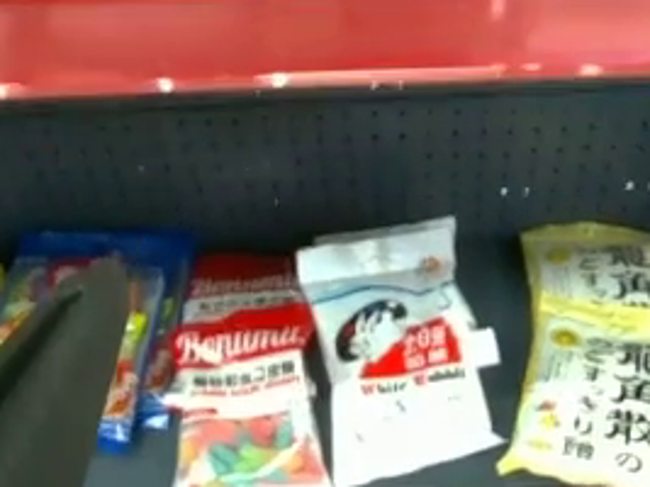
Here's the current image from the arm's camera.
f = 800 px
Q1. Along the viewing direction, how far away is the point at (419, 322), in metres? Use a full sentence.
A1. The estimated depth of the point at (419, 322) from the camera is 0.676 metres.

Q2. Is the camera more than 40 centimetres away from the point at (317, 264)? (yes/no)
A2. Yes.

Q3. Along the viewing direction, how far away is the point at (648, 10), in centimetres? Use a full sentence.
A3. The z-distance from the camera to the point at (648, 10) is 32.1 centimetres.

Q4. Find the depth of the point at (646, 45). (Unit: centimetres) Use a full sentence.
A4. The depth of the point at (646, 45) is 32.4 centimetres.

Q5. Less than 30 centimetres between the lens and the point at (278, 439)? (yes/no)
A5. No.

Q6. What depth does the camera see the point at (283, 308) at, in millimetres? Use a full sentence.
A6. The point at (283, 308) appears at a camera distance of 705 millimetres.

